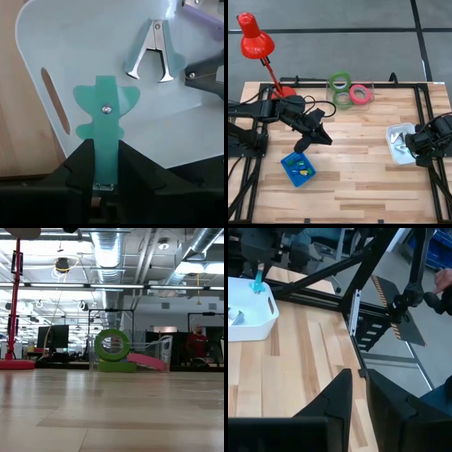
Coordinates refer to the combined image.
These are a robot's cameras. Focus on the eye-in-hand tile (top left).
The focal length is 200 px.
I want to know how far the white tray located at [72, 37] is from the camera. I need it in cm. 19.9
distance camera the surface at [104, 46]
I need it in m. 0.200
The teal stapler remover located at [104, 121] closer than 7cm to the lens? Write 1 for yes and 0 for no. 0
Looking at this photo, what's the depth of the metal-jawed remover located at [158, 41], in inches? 7.4
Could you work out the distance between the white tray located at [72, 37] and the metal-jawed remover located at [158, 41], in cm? 8.2
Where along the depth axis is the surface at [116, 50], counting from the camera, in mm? 201
